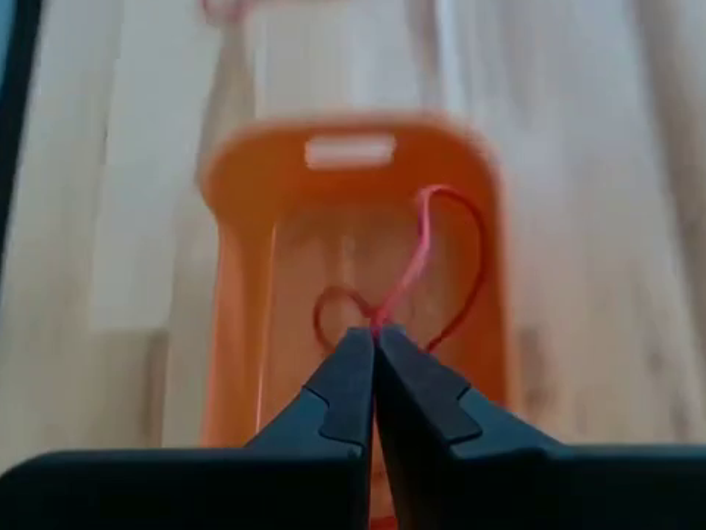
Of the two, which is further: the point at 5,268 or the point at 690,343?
the point at 5,268

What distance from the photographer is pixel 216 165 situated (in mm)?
167

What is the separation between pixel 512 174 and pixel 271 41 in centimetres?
14.0

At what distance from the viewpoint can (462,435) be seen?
61 mm

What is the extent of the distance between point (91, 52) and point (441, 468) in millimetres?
294

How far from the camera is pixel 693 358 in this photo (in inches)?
7.43

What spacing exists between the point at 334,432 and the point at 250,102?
0.21 meters

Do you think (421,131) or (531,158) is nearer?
(421,131)

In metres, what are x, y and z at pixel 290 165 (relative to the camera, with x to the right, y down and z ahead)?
(-0.024, -0.039, 0.185)

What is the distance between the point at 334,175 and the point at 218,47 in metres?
0.12

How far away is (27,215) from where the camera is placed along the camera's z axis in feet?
0.79

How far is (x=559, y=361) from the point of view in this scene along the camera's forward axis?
7.63 inches

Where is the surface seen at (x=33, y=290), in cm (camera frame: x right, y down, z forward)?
(-15.9, 1.3, 23.0)

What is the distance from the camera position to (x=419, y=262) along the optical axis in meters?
0.20

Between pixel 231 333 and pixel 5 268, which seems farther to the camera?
pixel 5 268

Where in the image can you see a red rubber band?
(430,273)

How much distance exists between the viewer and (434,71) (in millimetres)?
232

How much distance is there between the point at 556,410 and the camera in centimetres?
19.0
